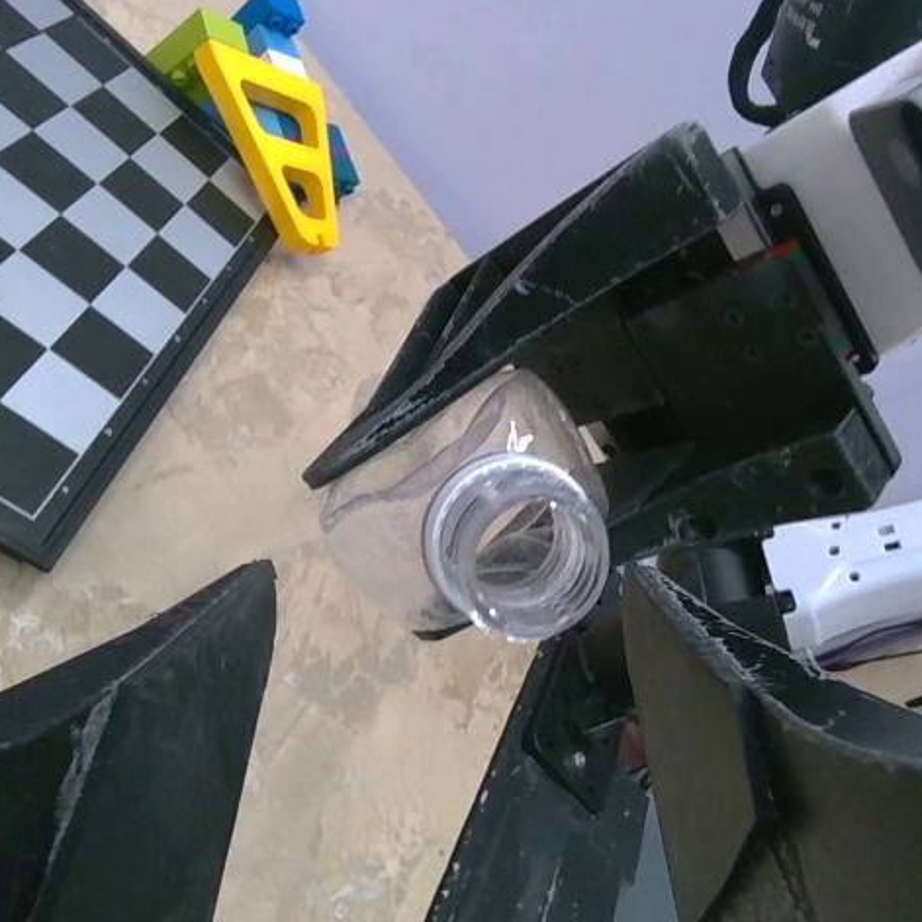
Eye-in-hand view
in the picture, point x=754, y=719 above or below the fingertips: below
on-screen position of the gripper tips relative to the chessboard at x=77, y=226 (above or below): below
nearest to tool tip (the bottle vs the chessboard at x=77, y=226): bottle
